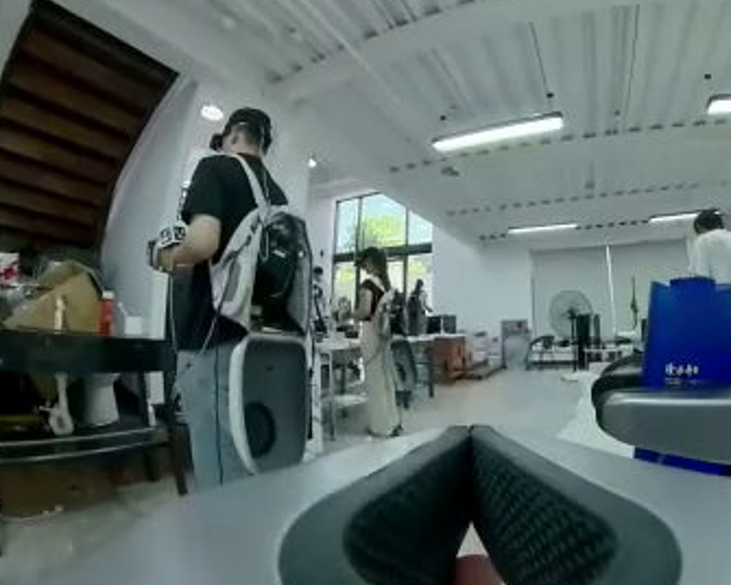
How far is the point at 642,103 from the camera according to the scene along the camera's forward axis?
6.213 ft

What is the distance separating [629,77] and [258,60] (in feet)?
9.67

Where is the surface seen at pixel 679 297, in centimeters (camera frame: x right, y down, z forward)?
(14.6, 0.6, 10.9)

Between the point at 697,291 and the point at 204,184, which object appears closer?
the point at 697,291

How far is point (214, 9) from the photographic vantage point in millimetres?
1773

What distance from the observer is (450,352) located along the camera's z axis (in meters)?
4.70

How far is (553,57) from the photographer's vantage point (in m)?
1.77

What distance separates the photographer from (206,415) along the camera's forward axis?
3.452 feet

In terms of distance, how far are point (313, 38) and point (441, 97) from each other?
115.2 centimetres

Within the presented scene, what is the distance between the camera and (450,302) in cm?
499.7

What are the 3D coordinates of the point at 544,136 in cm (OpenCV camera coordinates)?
(173.3, -159.9, 274.5)

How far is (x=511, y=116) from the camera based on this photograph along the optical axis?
2549 mm

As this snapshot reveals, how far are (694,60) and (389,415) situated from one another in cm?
380.4

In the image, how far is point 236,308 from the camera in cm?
99.2

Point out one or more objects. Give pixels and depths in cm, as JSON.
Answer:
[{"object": "blue bottle", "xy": [692, 332], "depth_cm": 10.4}]

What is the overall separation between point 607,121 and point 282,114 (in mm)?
2976

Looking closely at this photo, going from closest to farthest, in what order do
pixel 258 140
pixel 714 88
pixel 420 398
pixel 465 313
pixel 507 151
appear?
1. pixel 258 140
2. pixel 714 88
3. pixel 507 151
4. pixel 420 398
5. pixel 465 313

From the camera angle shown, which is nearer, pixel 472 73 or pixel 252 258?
pixel 252 258
